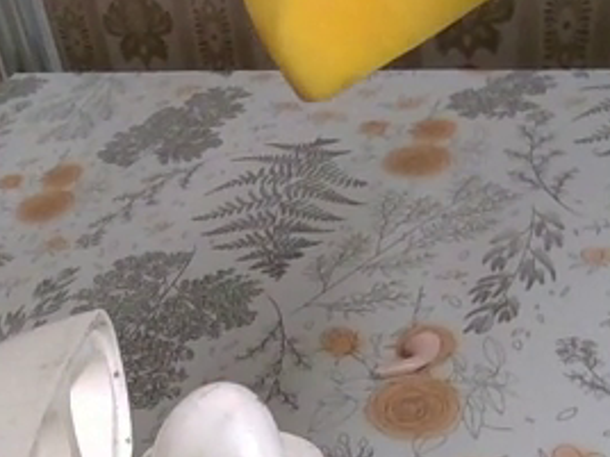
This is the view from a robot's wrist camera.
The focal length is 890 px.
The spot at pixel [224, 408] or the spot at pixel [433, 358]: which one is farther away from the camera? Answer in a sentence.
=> In terms of distance to the camera, between the spot at pixel [224, 408] and the spot at pixel [433, 358] the larger belongs to the spot at pixel [433, 358].
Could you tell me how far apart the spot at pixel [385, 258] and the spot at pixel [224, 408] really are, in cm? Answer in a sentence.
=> The spot at pixel [385, 258] and the spot at pixel [224, 408] are 39.2 centimeters apart.
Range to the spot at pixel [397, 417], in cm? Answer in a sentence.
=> The image puts the spot at pixel [397, 417] at a depth of 37.0 centimeters.
